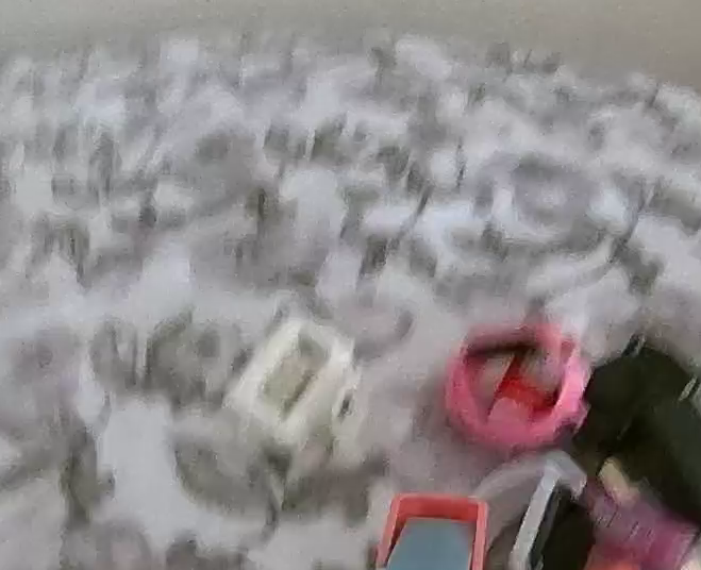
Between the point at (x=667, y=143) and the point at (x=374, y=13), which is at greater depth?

the point at (x=374, y=13)

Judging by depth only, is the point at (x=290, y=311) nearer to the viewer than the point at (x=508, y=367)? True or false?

false

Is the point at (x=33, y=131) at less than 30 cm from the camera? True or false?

false

